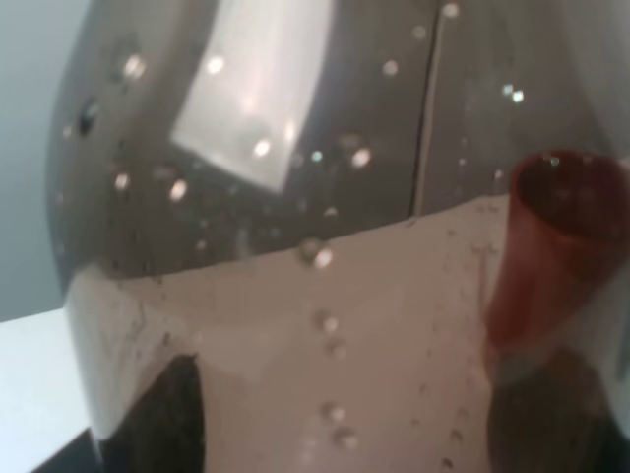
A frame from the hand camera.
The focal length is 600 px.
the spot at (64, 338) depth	255 millimetres
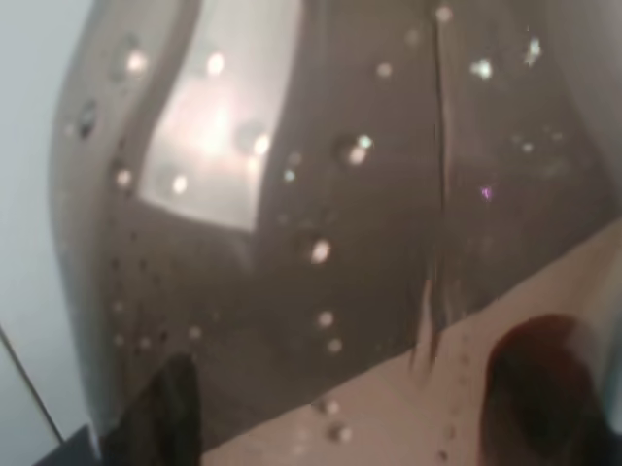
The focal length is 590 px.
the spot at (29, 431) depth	470 millimetres
